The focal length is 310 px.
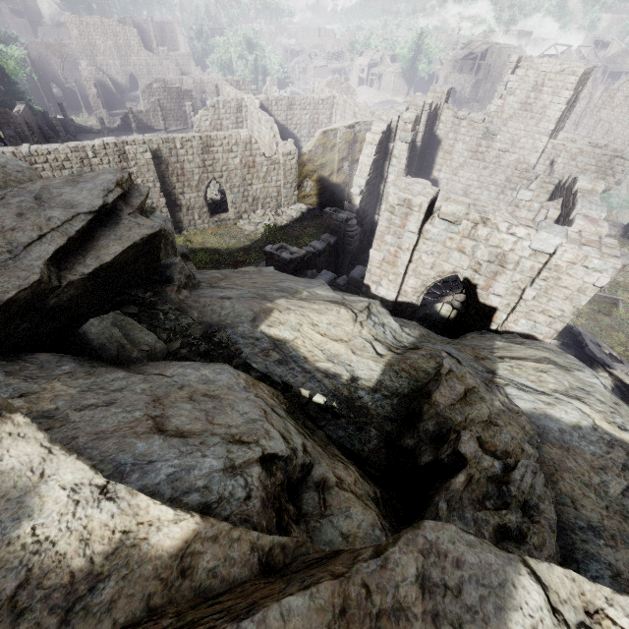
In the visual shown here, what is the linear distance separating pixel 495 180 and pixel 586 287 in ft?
66.4

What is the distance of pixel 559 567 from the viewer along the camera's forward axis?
1.74 metres

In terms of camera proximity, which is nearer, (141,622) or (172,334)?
(141,622)

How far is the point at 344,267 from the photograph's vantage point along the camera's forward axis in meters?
18.9

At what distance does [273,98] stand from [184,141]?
13.6m

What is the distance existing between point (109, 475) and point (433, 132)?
2900 cm

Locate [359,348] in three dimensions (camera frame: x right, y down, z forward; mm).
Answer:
(796, 603, 5598)

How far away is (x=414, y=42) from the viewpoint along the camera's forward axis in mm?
74438

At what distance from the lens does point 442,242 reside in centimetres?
959

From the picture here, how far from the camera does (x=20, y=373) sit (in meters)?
3.51

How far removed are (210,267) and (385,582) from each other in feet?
68.2

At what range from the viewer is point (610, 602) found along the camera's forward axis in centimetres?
169

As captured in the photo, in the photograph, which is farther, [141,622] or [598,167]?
[598,167]

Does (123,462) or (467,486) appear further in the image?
(467,486)

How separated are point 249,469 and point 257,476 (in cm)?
9

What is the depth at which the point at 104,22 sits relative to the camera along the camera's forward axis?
55.7 m

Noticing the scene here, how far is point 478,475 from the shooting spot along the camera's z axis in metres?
3.34

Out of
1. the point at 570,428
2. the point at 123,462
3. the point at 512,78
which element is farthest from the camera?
the point at 512,78

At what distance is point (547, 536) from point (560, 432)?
75.9 inches

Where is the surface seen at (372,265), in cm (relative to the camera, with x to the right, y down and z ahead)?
(205, -171, 1105)

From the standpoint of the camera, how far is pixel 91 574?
164 cm

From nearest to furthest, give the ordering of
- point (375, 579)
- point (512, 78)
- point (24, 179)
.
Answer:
1. point (375, 579)
2. point (24, 179)
3. point (512, 78)

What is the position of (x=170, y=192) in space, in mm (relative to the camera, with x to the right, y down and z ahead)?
(-10050, -8541, 21953)
